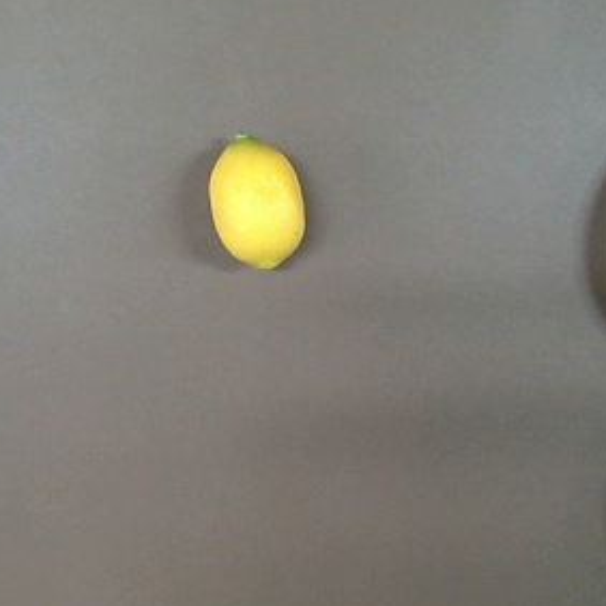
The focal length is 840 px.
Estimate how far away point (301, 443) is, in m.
0.642
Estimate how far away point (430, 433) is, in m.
0.645
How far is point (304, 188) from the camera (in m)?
0.607
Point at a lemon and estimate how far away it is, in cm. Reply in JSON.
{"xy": [256, 188], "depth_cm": 54.8}
